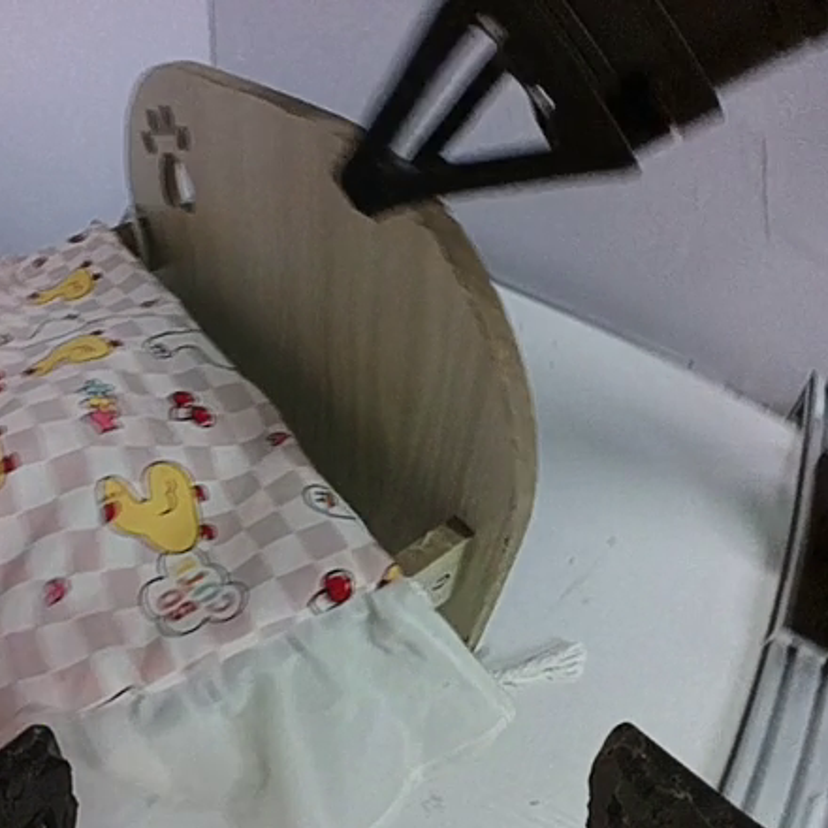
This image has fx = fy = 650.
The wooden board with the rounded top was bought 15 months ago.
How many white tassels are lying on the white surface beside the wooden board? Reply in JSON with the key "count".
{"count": 1}
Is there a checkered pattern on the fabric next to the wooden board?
Yes, the fabric has a checkered pattern.
From the tips of the fingers, how far is it to the paw cutout at (170, 149)? Measure in cm.
Roughly 32.8 cm
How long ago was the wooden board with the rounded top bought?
15 months ago
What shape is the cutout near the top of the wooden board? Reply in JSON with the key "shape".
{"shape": "paw print"}
